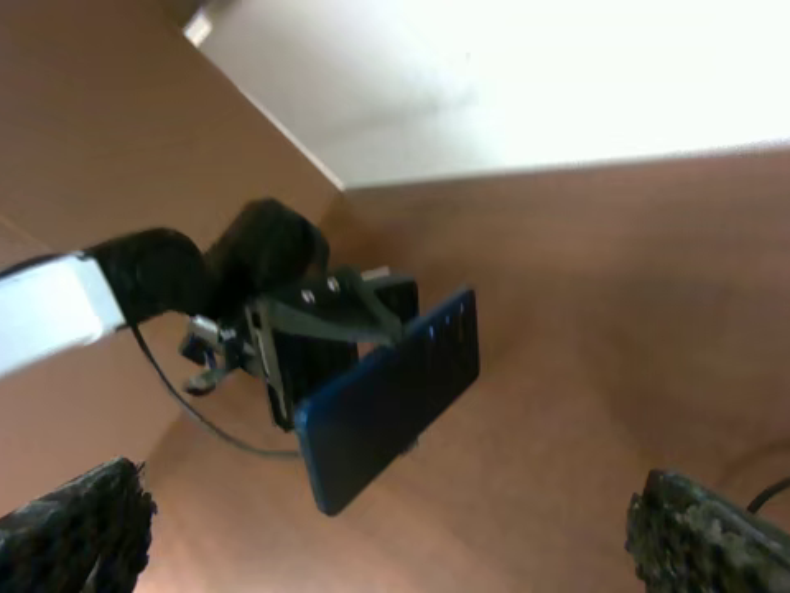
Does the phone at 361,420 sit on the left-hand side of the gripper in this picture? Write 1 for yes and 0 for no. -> 1
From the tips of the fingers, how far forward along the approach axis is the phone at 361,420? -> 0.165 metres
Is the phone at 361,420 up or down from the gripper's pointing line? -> down
